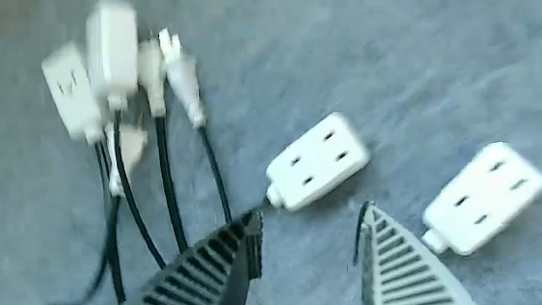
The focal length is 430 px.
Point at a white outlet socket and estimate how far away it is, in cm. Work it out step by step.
Pixel: (317, 160)
Edge pixels: (268, 198), (356, 133)
Size in pixels = √((356 − 268)² + (198 − 133)²) = 109 px
Actual size ≈ 6.0 cm
Depth = focal length × actual size ÷ size in pixels = 430 × 6.0 ÷ 109 = 23.7 cm
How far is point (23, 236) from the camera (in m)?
0.313
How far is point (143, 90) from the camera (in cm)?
27.2
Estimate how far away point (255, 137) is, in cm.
25.9
